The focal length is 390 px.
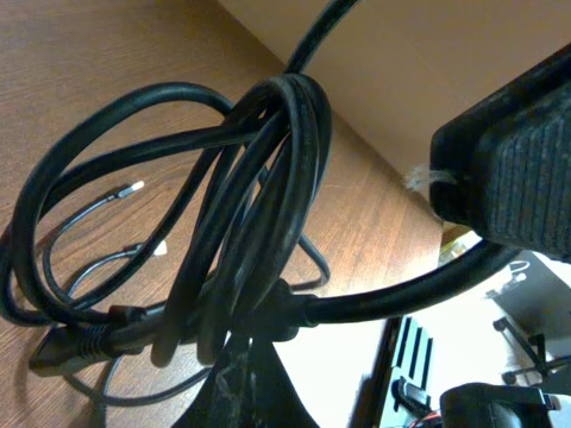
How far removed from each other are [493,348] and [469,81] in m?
2.157

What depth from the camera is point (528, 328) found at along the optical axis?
2.609 meters

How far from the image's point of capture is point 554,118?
52 millimetres

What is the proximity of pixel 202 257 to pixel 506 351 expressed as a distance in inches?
110.31

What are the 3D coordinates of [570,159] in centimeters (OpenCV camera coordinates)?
(3.7, -0.7, 5.3)

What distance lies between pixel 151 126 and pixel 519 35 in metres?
0.586

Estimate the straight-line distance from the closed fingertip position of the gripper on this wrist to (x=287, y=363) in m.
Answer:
0.321

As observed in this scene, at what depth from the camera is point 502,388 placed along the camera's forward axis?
30.4 cm

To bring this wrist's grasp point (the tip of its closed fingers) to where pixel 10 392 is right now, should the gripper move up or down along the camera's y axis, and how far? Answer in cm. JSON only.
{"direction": "down", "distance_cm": 8.7}

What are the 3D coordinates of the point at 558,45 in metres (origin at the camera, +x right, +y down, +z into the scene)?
(0.417, -0.258, 0.621)

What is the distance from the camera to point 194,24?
2.199 ft

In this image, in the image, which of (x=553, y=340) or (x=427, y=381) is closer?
(x=427, y=381)

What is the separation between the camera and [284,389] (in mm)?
65

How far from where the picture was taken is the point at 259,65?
2.384 feet

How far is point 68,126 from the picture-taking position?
0.393 metres

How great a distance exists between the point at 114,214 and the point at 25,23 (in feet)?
0.918

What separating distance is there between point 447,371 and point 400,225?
0.840 ft

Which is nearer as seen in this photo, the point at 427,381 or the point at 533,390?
the point at 533,390

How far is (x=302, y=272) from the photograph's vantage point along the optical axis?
0.479 metres

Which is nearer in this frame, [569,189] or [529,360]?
[569,189]

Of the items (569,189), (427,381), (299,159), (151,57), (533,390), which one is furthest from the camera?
(151,57)

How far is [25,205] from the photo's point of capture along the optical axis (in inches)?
4.09

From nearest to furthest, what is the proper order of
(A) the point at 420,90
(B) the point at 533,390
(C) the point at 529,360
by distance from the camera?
(B) the point at 533,390 < (A) the point at 420,90 < (C) the point at 529,360

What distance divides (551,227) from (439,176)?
0.016 meters

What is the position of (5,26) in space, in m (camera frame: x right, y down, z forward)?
(-0.321, -0.215, 0.416)

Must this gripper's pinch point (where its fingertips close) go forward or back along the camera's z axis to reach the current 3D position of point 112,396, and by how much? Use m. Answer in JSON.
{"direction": "forward", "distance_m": 0.187}

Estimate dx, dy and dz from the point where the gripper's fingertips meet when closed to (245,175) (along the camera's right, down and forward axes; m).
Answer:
(-0.003, -0.044, 0.009)
